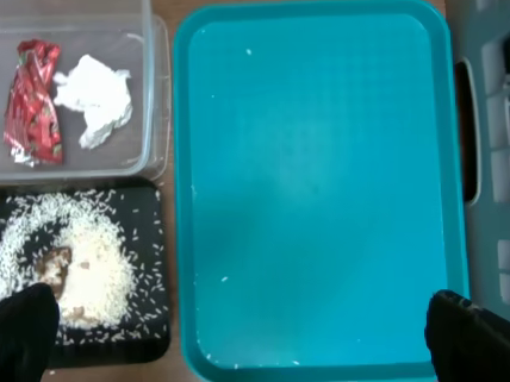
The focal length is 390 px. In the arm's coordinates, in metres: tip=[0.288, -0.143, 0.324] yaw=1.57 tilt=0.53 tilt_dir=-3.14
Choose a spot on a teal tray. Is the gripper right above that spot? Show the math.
Teal tray: pixel (321, 240)
Where the gripper would land: (243, 223)
Error right in the image ≈ 0.085 m
Error up in the image ≈ -0.018 m
Image right, in the arm's axes = (cos(yaw), sin(yaw)) = (cos(1.57), sin(1.57)) = (0.001, 1.000)
Image up, in the arm's axes = (-sin(yaw), cos(yaw)) = (-1.000, 0.001)
Move = error right * image right + error up * image up = 0.085 * (0.001, 1.000) + (-0.018) * (-1.000, 0.001) = (0.018, 0.085) m
Target = tip + move = (0.288, -0.143) + (0.018, 0.085) = (0.306, -0.058) m
Length of the move = sqrt(0.018^2 + 0.085^2) = 0.087 m
Lined up (within 0.02 m)? 0.087 >= 0.02, so no
